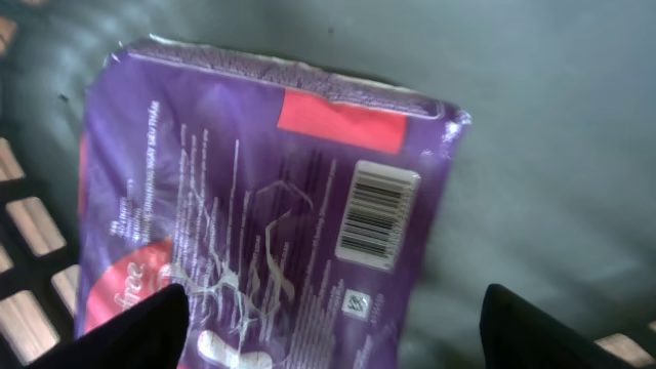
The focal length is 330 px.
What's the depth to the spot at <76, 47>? It's about 5.9 inches away.
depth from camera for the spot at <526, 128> Roughly 5.8 inches from the viewpoint.
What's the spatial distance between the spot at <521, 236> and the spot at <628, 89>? Estimated: 3.0 inches.
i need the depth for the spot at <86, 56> Maybe 5.9 inches.
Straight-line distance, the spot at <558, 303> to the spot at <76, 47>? Looks like 10.0 inches.
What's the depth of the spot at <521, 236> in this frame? Somewhere near 6.1 inches.
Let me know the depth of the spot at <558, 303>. Looks like 6.2 inches.
